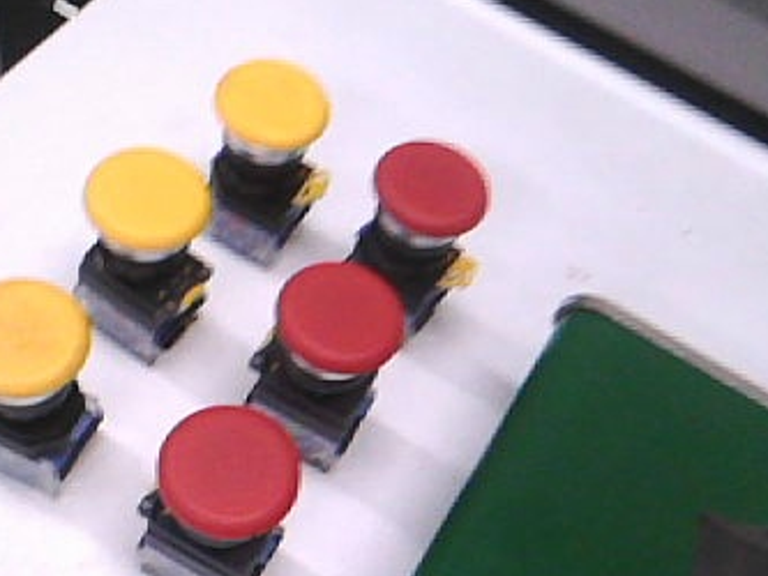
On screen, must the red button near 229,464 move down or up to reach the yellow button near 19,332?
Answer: up
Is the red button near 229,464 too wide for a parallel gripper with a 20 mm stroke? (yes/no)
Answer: Yes.
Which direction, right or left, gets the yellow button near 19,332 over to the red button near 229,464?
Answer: right
